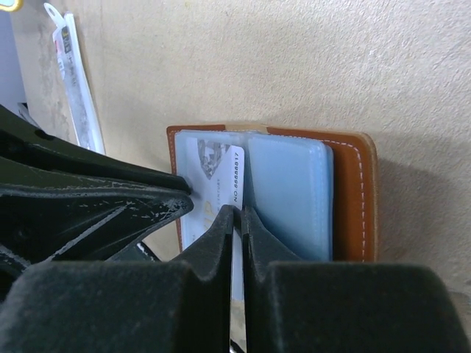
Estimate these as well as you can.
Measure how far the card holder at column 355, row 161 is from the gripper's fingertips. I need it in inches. roughly 2.8 in
